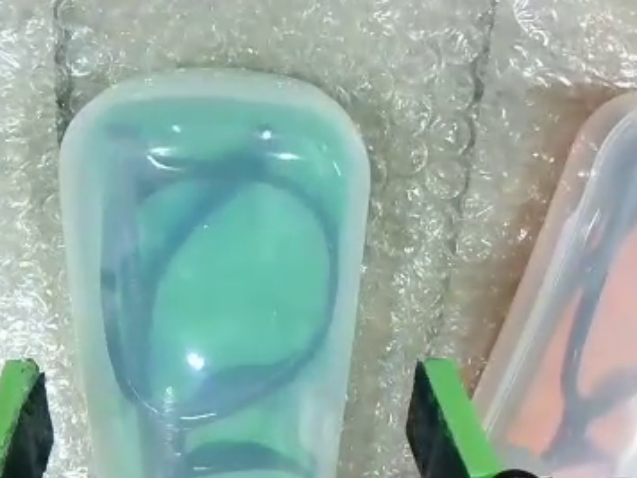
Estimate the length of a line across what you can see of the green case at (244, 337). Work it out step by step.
True size ≈ 6.4 cm
Edges: (77, 337), (353, 337)
Size in the image = 353 − 77 = 276 px
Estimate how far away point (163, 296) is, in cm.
13.4
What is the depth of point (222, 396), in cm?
14.3
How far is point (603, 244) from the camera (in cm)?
12.3
